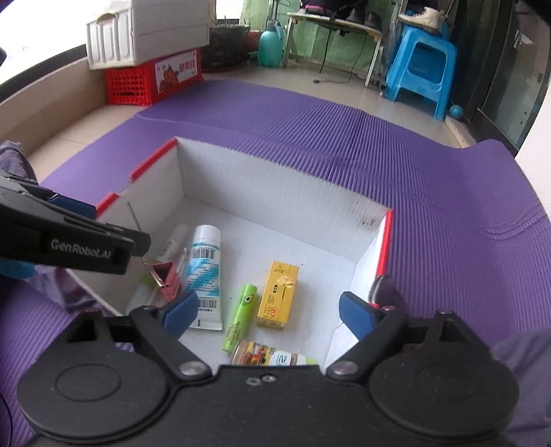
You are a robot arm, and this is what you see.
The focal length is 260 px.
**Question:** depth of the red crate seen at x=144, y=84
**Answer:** 65 centimeters.

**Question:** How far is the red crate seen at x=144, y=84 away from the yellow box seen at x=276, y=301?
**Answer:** 79 centimeters.

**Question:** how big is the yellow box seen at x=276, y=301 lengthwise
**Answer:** 7 centimeters.

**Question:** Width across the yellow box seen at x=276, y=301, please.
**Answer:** 3 centimeters.

